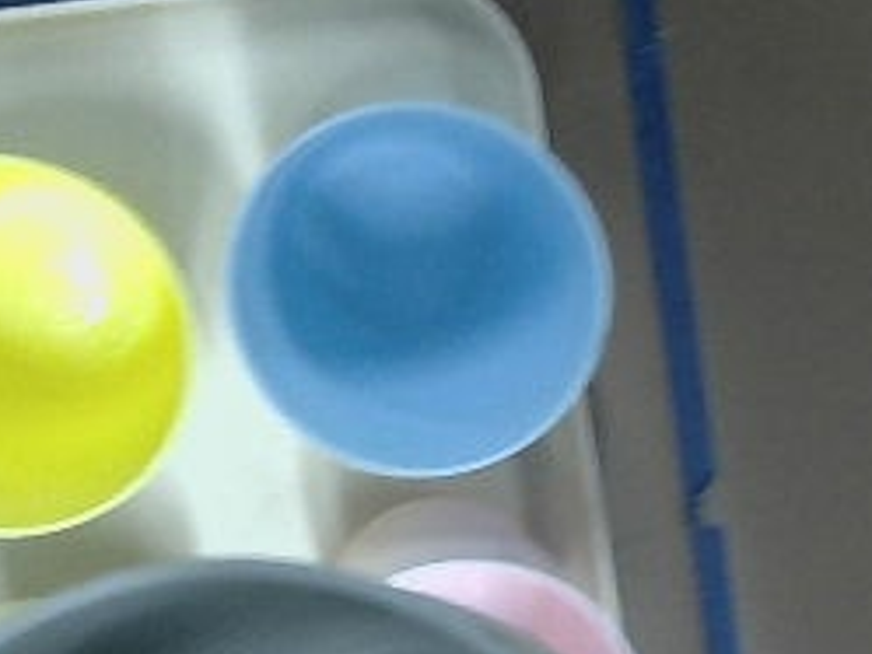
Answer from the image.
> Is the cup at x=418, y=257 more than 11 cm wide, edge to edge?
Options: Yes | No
No
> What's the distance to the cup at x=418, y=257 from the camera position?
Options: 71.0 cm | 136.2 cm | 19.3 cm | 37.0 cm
37.0 cm
